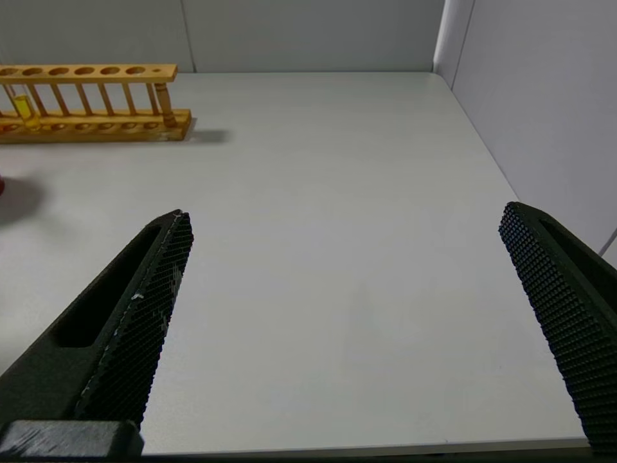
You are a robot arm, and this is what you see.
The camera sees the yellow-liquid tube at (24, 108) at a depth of 580 millimetres.
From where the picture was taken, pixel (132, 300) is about 86 millimetres away.
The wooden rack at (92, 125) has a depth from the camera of 576 millimetres.
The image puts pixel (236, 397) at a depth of 288 millimetres.
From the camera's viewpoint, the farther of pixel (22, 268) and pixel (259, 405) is pixel (22, 268).
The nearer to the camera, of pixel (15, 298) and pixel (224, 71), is pixel (15, 298).
